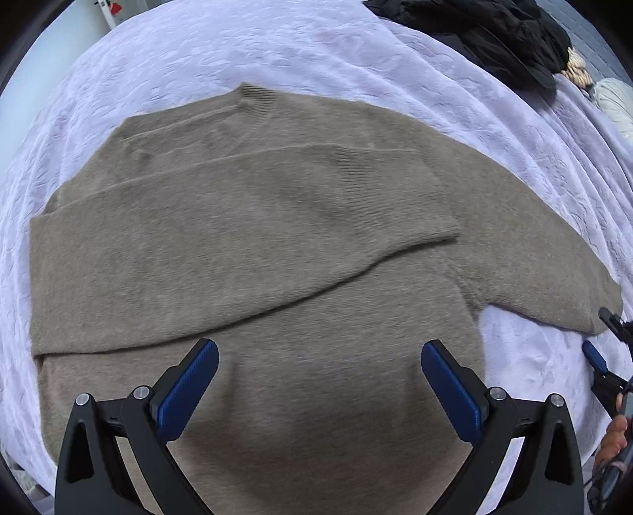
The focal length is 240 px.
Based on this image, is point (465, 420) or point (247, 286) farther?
point (247, 286)

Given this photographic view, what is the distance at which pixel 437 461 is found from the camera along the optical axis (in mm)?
116

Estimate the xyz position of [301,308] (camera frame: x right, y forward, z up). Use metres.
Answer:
(-0.010, 0.144, -0.023)

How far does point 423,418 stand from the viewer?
126mm

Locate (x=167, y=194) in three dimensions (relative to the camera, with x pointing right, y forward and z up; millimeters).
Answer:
(-116, 158, 58)

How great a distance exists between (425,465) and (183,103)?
0.377m

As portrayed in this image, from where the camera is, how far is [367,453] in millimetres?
120

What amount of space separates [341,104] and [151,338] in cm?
24.1

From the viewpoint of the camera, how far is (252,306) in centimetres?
14.3

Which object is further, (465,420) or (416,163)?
(416,163)

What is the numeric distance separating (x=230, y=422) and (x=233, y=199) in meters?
0.148

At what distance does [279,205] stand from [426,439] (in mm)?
189

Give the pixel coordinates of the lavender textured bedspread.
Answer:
(316, 52)

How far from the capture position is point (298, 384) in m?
0.132

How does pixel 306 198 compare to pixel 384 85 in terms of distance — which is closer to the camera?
pixel 306 198

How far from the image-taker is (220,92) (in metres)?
0.182

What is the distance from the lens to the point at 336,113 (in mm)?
180

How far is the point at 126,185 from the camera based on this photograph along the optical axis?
0.505 ft
